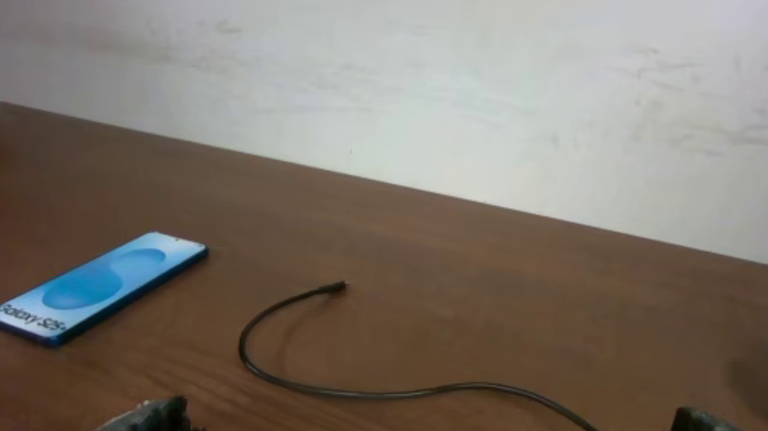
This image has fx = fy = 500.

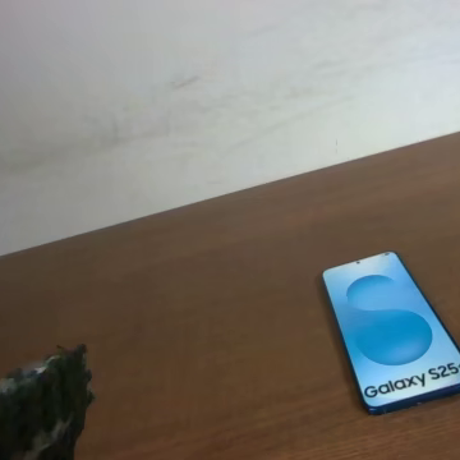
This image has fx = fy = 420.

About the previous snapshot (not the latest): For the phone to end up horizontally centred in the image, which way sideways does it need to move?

right

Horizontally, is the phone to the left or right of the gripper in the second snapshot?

right

